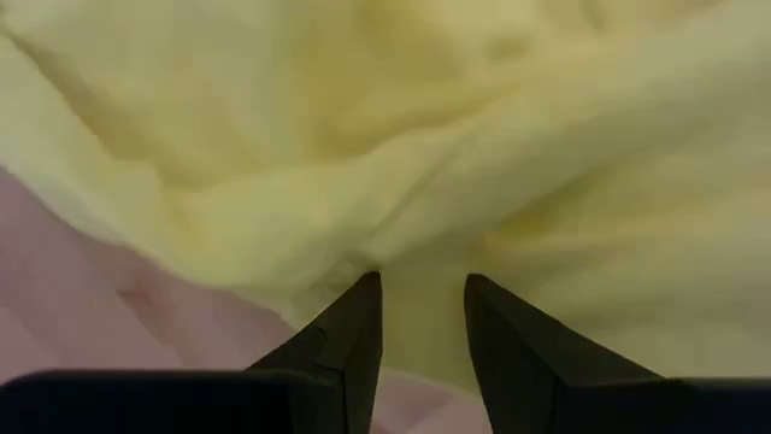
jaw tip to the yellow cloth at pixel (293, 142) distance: 6 centimeters
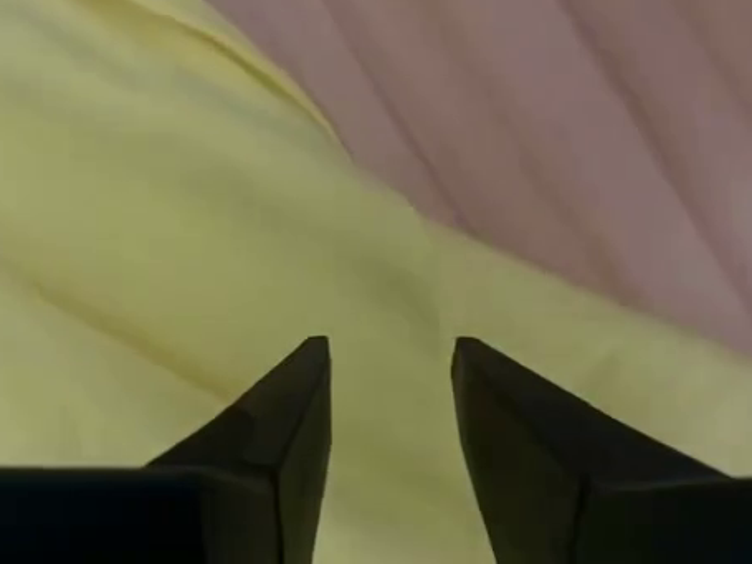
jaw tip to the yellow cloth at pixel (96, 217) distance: 9 centimeters
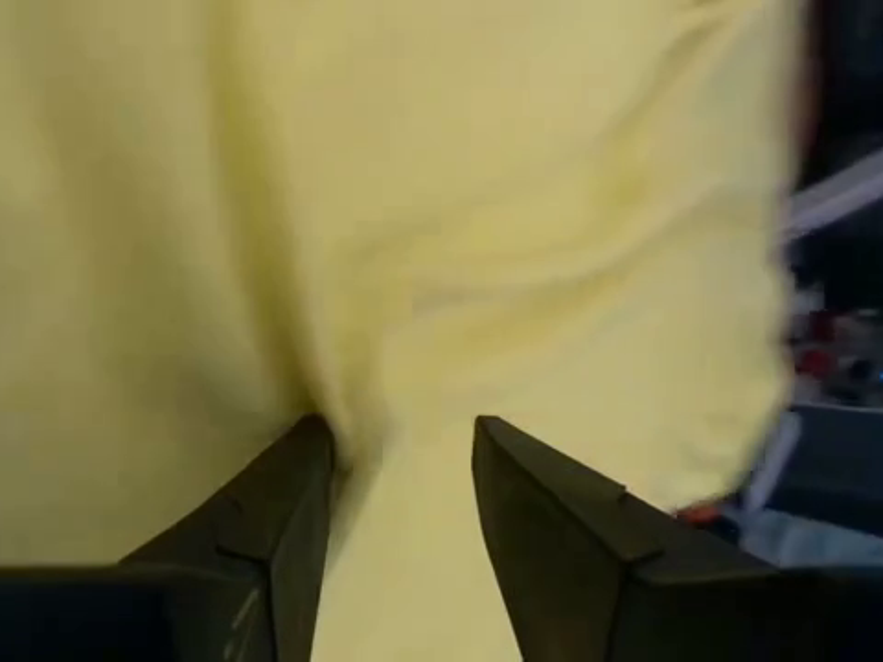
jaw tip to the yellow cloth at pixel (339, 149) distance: 6 centimeters
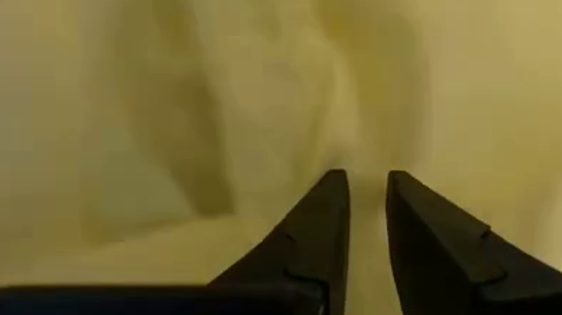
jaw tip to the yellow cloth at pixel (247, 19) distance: 5 centimeters
